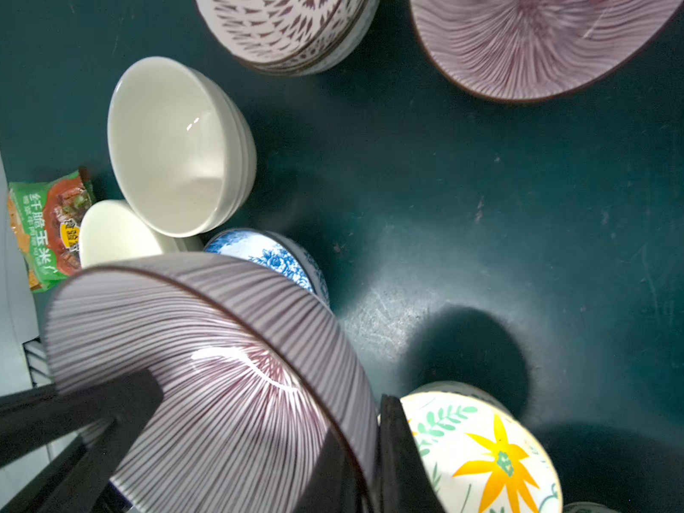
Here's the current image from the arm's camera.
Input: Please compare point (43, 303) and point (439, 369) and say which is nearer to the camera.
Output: point (439, 369)
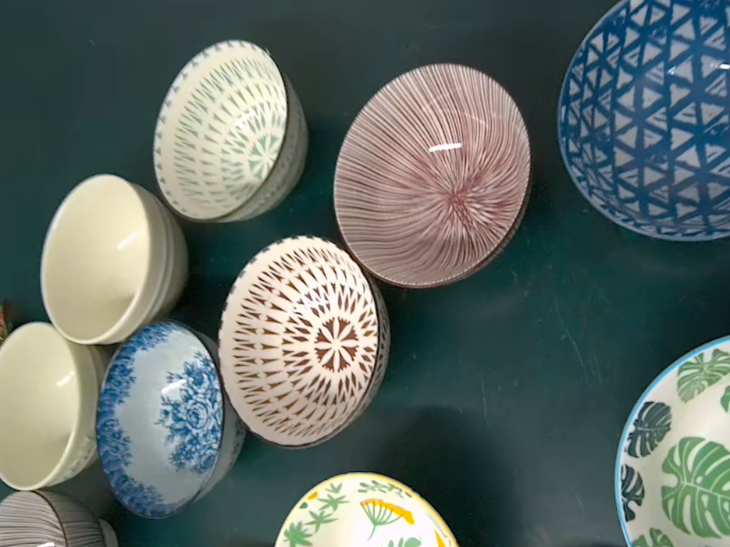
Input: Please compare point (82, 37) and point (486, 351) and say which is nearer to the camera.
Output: point (486, 351)
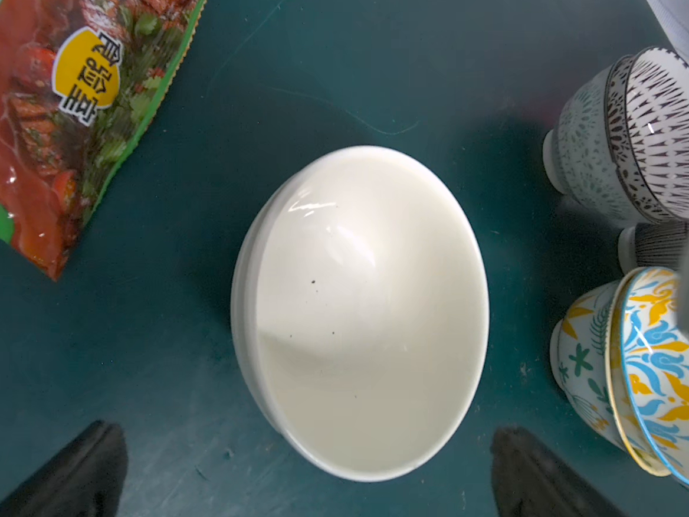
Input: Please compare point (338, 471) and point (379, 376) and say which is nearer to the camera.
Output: point (338, 471)
